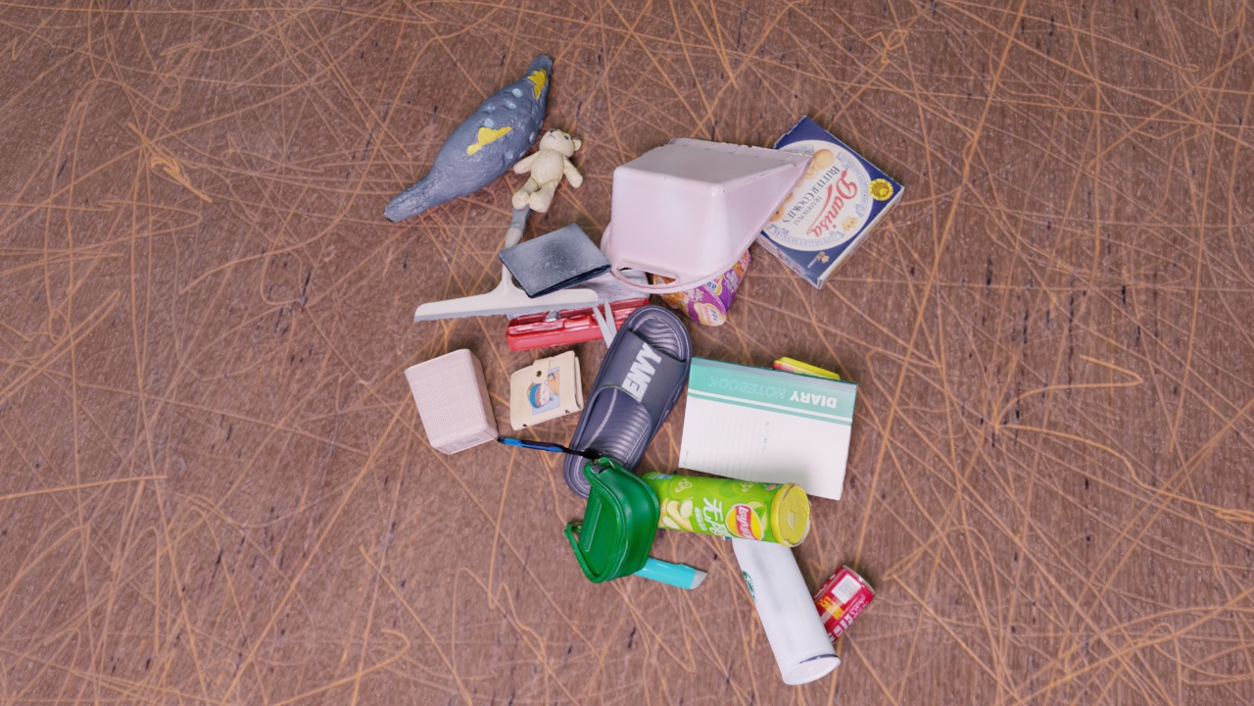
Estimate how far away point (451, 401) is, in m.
1.144
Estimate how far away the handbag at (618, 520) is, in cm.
109.9
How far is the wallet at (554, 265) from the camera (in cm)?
115.8
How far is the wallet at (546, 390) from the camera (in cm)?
119.0
